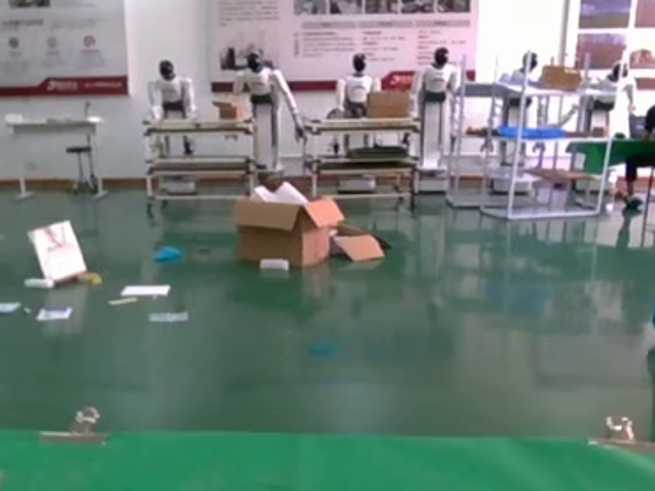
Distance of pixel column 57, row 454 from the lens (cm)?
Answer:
69.9 cm
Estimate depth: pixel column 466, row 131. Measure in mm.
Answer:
6693 mm
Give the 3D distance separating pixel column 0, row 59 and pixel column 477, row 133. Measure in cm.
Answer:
462.6 cm
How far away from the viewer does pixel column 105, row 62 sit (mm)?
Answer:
6712 mm
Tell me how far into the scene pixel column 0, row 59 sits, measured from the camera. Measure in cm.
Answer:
668.8 cm
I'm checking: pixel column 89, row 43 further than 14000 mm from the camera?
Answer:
No
